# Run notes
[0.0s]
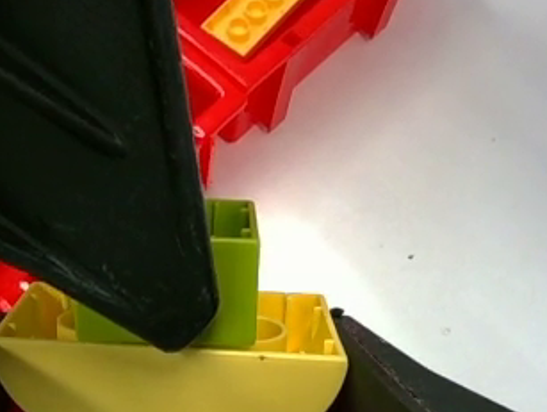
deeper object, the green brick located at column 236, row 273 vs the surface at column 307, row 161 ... the surface at column 307, row 161
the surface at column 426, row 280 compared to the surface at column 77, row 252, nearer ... the surface at column 77, row 252
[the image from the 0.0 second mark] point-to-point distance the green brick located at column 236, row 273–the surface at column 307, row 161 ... 28.0 cm
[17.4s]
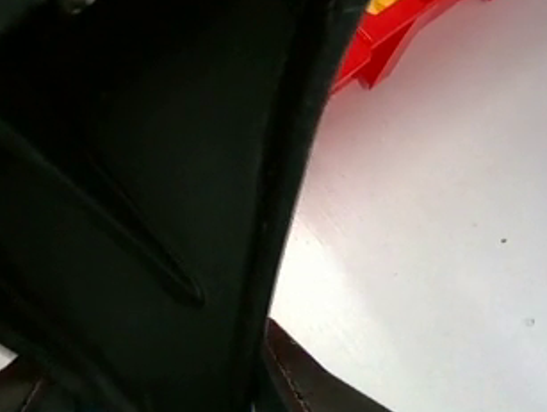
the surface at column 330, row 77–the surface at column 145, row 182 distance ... 2.8 cm
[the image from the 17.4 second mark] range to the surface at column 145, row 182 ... 9.4 cm
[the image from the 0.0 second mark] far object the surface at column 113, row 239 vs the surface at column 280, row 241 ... the surface at column 280, row 241
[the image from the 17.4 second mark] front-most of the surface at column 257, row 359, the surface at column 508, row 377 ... the surface at column 257, row 359
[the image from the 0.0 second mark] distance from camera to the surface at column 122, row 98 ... 9.1 cm
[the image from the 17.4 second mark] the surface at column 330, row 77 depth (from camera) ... 8.5 cm
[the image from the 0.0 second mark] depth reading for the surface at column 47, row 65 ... 8.7 cm
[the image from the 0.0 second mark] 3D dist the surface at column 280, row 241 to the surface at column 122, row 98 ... 28.4 cm
